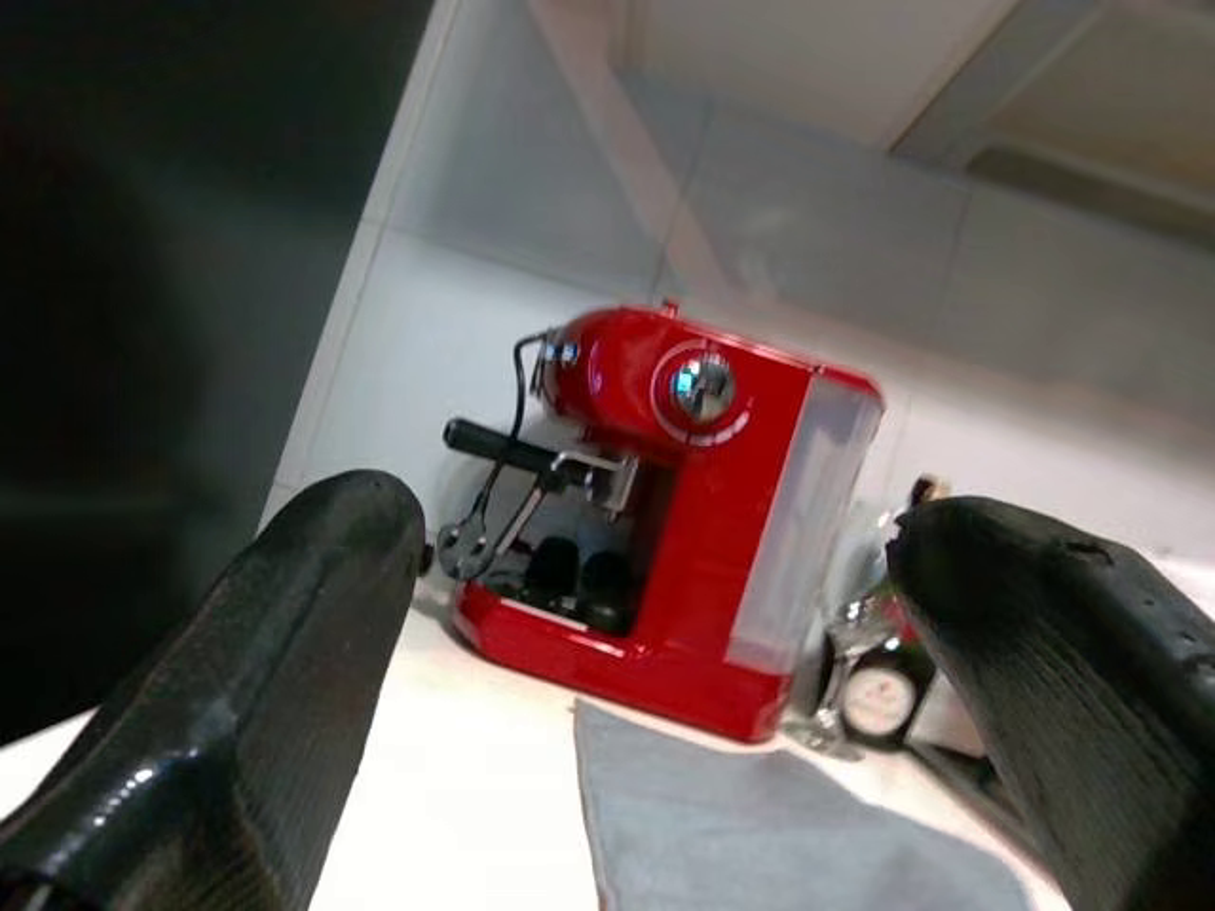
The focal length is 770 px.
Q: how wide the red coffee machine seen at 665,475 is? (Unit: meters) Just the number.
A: 0.320
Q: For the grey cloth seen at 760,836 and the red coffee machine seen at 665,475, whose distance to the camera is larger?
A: red coffee machine
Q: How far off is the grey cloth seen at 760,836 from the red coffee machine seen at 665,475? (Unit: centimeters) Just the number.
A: 28.2
